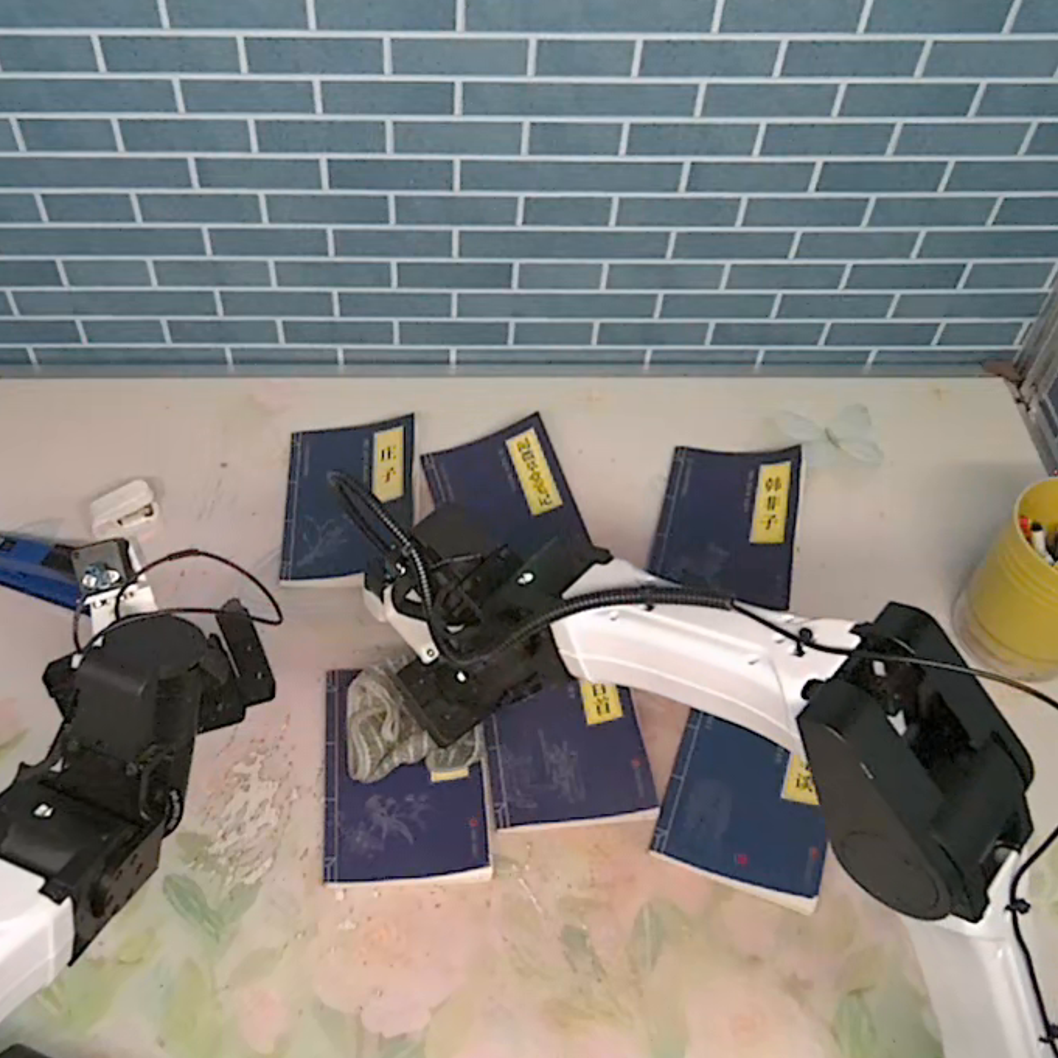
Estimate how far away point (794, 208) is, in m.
1.109
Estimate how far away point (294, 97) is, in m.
1.014
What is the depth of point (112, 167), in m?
1.069
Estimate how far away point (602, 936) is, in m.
0.863
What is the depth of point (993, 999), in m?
0.591
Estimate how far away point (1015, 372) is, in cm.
126.4
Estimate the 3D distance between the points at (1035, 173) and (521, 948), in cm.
84.7
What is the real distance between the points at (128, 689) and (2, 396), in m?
0.729
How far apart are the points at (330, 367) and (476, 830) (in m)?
0.585
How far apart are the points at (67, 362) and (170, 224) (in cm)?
23.6
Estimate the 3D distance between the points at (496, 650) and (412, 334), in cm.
61.0
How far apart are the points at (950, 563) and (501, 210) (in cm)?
55.0
